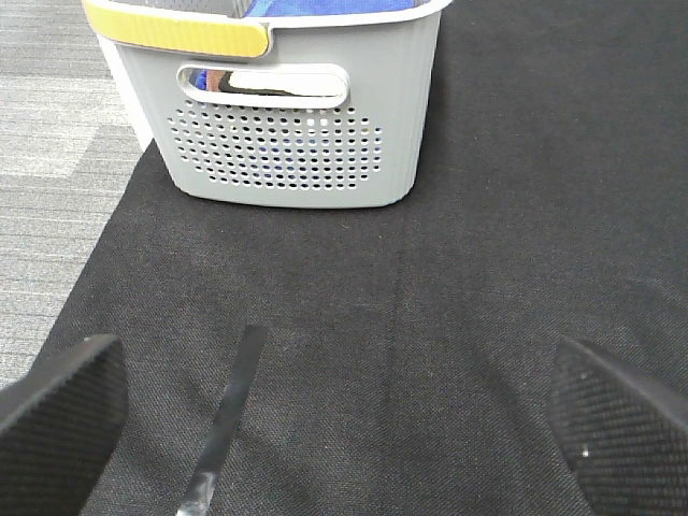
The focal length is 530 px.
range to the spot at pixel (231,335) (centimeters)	40.3
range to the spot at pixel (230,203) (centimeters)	49.5
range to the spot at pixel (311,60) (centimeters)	37.0
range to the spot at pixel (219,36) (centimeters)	35.2
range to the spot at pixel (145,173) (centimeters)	52.3
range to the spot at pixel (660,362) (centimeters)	38.0
